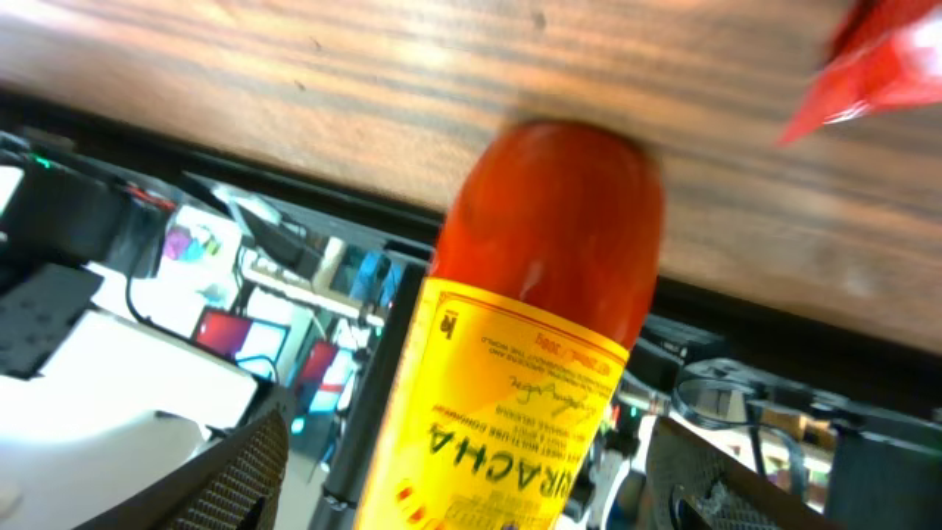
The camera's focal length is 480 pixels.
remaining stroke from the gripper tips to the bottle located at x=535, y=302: 2.8 cm
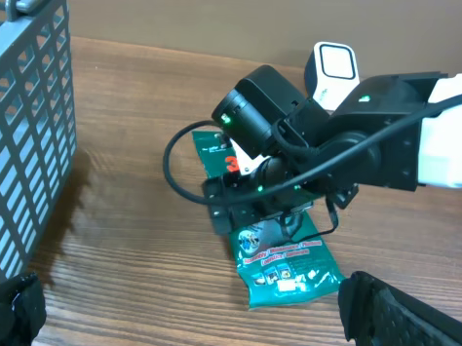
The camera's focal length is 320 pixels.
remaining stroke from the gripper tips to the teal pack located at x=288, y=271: 22.8 cm
